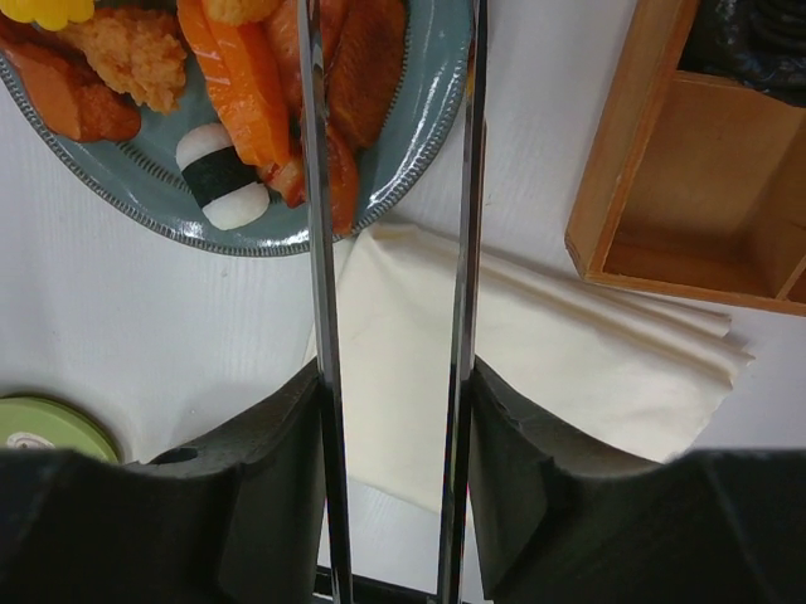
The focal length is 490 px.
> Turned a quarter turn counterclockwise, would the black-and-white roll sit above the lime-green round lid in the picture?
yes
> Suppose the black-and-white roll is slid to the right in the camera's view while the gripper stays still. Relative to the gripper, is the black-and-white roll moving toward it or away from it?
toward it
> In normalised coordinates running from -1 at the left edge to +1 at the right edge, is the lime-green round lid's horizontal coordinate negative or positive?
negative
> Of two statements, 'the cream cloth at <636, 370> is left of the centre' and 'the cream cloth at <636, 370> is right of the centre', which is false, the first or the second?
the first
